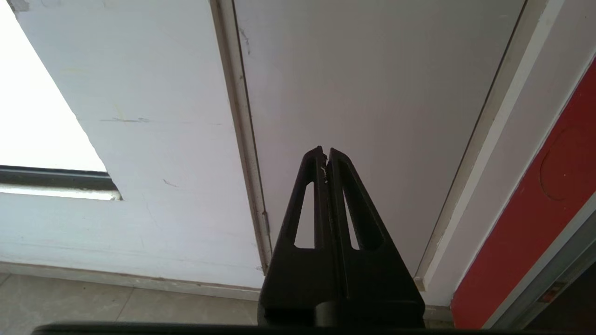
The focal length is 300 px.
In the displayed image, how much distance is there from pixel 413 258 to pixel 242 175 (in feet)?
2.01

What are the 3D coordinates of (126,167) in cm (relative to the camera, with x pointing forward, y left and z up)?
(83.0, 47.4, 0.9)

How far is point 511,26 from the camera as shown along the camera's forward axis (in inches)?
21.04

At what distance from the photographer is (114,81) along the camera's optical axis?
663 mm

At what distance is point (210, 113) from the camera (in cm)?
69.0

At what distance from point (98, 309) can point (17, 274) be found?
0.46 metres

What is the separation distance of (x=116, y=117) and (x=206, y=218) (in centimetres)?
37.6

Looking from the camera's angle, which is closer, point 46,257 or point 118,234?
point 118,234

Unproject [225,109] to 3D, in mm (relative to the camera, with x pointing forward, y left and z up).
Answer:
(681, 165, 138)

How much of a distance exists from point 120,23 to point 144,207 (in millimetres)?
542

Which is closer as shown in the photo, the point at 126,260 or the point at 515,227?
the point at 515,227

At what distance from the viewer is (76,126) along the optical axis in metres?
0.84

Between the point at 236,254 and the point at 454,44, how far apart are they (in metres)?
0.86

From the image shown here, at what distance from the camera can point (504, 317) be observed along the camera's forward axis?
2.406ft

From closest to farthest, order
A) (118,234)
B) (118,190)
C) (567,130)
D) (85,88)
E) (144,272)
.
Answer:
(567,130) → (85,88) → (118,190) → (118,234) → (144,272)

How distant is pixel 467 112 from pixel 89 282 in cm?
152.6

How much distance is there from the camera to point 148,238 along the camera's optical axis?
3.408 feet

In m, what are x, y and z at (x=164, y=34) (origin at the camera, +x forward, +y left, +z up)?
(0.588, 0.263, 0.267)

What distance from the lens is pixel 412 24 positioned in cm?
55.2

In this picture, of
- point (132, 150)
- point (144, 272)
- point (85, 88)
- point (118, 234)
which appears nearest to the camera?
point (85, 88)

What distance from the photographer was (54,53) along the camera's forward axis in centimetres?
63.7

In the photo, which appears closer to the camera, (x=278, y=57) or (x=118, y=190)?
(x=278, y=57)

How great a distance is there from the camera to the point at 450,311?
105.7 centimetres
